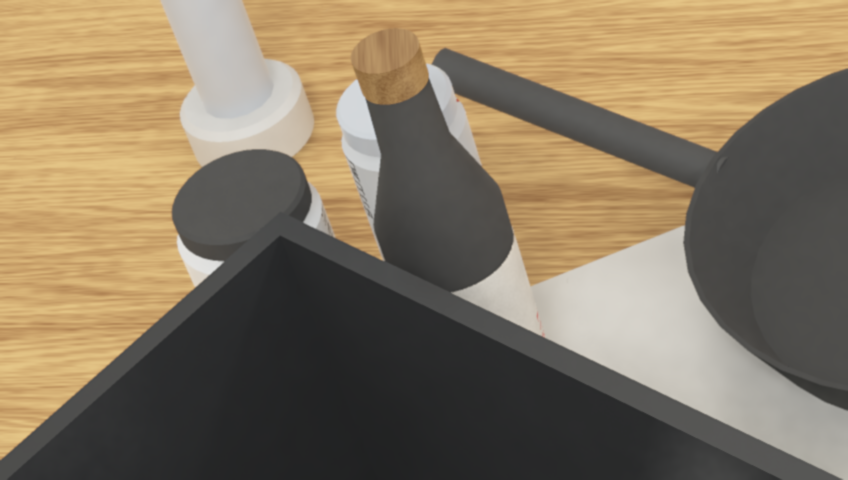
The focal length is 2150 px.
By my estimate, the surface at <786, 260> is 107.8 cm from the camera.
For the surface at <803, 185> versus the surface at <167, 80>, the deeper object is the surface at <167, 80>.
The surface at <745, 0> appears at a camera distance of 124.7 cm.
The camera sees the surface at <514, 214> at a depth of 116.0 cm.
The surface at <243, 75> is at a depth of 121.1 cm.
